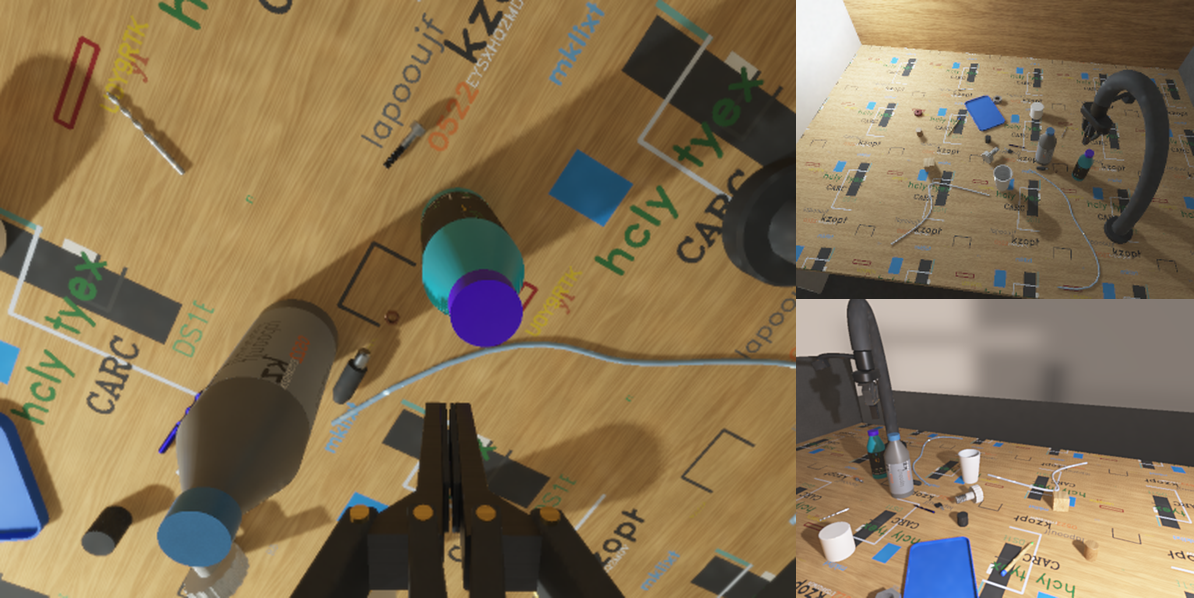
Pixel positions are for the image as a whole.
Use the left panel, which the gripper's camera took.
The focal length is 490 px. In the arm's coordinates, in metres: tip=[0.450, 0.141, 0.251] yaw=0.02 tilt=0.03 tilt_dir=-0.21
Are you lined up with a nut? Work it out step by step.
Nut: pixel (388, 320)
Where the gripper would land: (431, 252)
Gap right in the image ≈ -0.031 m
Gap up in the image ≈ -0.052 m
Image right, in the arm's axes = (cos(yaw), sin(yaw)) = (cos(0.02), sin(0.02)) = (1.000, 0.020)
Image up, in the arm's axes = (-sin(yaw), cos(yaw)) = (-0.020, 1.000)
Move = gap right · image right + gap up · image up = -0.031 · (1.000, 0.020) + (-0.052) · (-0.020, 1.000) = (-0.030, -0.053) m
New position = tip + move = (0.450, 0.141) + (-0.030, -0.053) = (0.420, 0.088) m
Length of the move = √((-0.030)² + (-0.053)²) = 0.061 m
Lined up (within 0.02 m)? 0.061 ≥ 0.02, so no
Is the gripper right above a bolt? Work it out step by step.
Bolt: pixel (405, 142)
Where the gripper would land: (431, 252)
Gap right in the image ≈ -0.017 m
Gap up in the image ≈ 0.077 m
Image right, in the arm's axes = (cos(yaw), sin(yaw)) = (cos(0.02), sin(0.02)) = (1.000, 0.020)
Image up, in the arm's axes = (-sin(yaw), cos(yaw)) = (-0.020, 1.000)
Move = gap right · image right + gap up · image up = -0.017 · (1.000, 0.020) + 0.077 · (-0.020, 1.000) = (-0.019, 0.077) m
New position = tip + move = (0.450, 0.141) + (-0.019, 0.077) = (0.431, 0.218) m
Length of the move = √((-0.019)² + 0.077²) = 0.079 m
Lined up (within 0.02 m)? 0.079 ≥ 0.02, so no
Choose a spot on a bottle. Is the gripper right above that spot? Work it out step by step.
Bottle: pixel (473, 266)
Where the gripper would land: (431, 252)
Gap right in the image ≈ 0.015 m
Gap up in the image ≈ 0.035 m (measured parallel to the ground, though from here the point appears below the landing spot)
Image right, in the arm's axes = (cos(yaw), sin(yaw)) = (cos(0.02), sin(0.02)) = (1.000, 0.020)
Image up, in the arm's axes = (-sin(yaw), cos(yaw)) = (-0.020, 1.000)
Move = gap right · image right + gap up · image up = 0.015 · (1.000, 0.020) + 0.035 · (-0.020, 1.000) = (0.014, 0.035) m
New position = tip + move = (0.450, 0.141) + (0.014, 0.035) = (0.464, 0.176) m
Length of the move = √(0.014² + 0.035²) = 0.038 m
Lined up (within 0.02 m)? 0.038 ≥ 0.02, so no
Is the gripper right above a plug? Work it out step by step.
Plug: pixel (350, 376)
Where the gripper would land: (431, 252)
Gap right in the image ≈ -0.059 m
Gap up in the image ≈ -0.092 m
Image right, in the arm's axes = (cos(yaw), sin(yaw)) = (cos(0.02), sin(0.02)) = (1.000, 0.020)
Image up, in the arm's axes = (-sin(yaw), cos(yaw)) = (-0.020, 1.000)
Move = gap right · image right + gap up · image up = -0.059 · (1.000, 0.020) + (-0.092) · (-0.020, 1.000) = (-0.057, -0.093) m
New position = tip + move = (0.450, 0.141) + (-0.057, -0.093) = (0.393, 0.048) m
Length of the move = √((-0.057)² + (-0.093)²) = 0.109 m
Lined up (within 0.02 m)? 0.109 ≥ 0.02, so no
